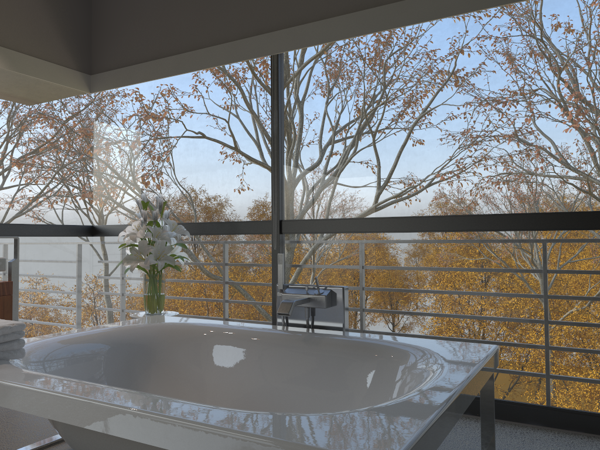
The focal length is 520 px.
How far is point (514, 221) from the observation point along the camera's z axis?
2.72 metres

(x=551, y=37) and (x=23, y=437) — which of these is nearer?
(x=23, y=437)

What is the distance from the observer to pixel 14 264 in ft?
11.2

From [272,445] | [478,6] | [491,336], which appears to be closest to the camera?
[272,445]

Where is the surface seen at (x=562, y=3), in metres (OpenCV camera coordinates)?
(2.29, -1.89, 4.53)

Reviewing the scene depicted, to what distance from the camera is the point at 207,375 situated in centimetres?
262

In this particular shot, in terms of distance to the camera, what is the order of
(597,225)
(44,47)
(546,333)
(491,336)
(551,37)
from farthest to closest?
(491,336) > (546,333) > (551,37) > (44,47) > (597,225)

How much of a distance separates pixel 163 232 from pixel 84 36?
6.97ft

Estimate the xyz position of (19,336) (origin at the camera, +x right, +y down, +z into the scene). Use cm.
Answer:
(-110, 46, 204)

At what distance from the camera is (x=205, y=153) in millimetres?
5904

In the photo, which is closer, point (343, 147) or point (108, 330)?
point (108, 330)

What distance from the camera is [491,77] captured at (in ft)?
15.1

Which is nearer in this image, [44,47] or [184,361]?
[184,361]

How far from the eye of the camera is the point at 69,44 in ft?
13.7

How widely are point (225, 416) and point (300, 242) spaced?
17.5ft

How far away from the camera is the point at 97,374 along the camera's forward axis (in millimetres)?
2497

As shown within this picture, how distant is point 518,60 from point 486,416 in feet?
39.4

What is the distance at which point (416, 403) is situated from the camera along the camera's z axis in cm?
142

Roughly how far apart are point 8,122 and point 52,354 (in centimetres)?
2337

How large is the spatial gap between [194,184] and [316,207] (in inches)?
62.1

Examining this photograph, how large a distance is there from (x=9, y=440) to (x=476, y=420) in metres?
2.33

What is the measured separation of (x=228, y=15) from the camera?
144 inches

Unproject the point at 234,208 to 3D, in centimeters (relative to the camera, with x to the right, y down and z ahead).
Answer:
(-71, -12, 562)
